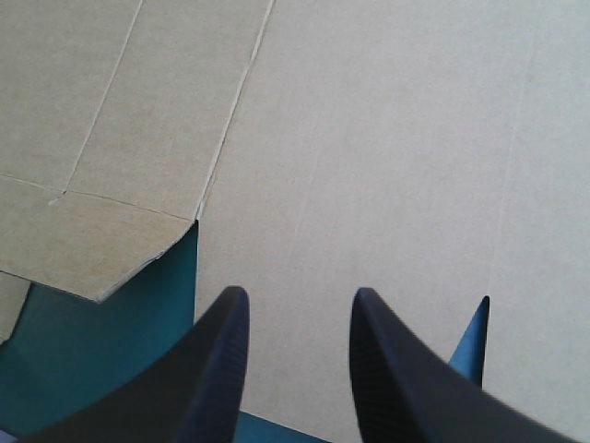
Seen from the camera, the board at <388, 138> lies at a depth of 30 cm.
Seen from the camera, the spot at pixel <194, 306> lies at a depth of 29 cm.
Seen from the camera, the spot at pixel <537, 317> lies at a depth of 26 cm.
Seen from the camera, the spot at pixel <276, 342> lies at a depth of 27 cm.
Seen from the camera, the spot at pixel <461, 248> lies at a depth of 28 cm.
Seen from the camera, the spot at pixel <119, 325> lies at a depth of 29 cm.
